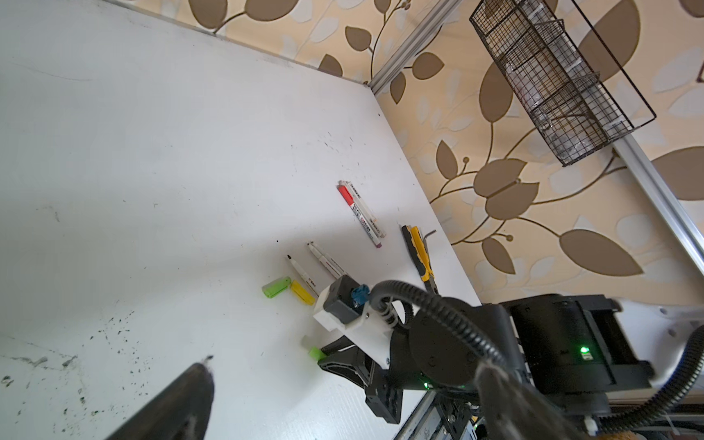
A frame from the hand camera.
Which is nearer to the camera, would you say: pixel (361, 307) or pixel (588, 66)?
A. pixel (361, 307) B. pixel (588, 66)
A. pixel (361, 307)
What's the camera's distance to pixel (346, 69)?
A. 47.9 centimeters B. 80.2 centimeters
B. 80.2 centimeters
Does pixel (112, 291) appear closer to the camera than pixel (400, 8) in this picture?
A. Yes B. No
A. Yes
Find the difference in distance from the camera, pixel (223, 84) versus pixel (148, 207).
A. 15.9 centimeters B. 26.1 centimeters C. 9.7 centimeters D. 5.9 centimeters
A. 15.9 centimeters
